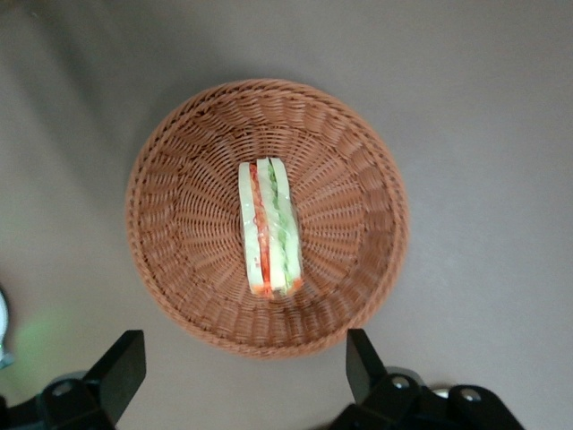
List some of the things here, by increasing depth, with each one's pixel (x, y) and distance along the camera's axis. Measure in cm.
wrapped sandwich: [271, 242]; 30.6 cm
brown wicker basket: [349, 197]; 38.0 cm

